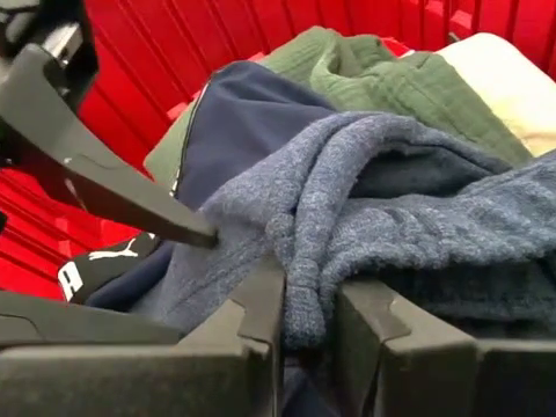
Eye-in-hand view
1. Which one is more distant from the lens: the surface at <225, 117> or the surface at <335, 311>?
the surface at <225, 117>
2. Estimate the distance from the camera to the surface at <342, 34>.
40.9 centimeters
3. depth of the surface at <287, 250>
9.2 centimeters
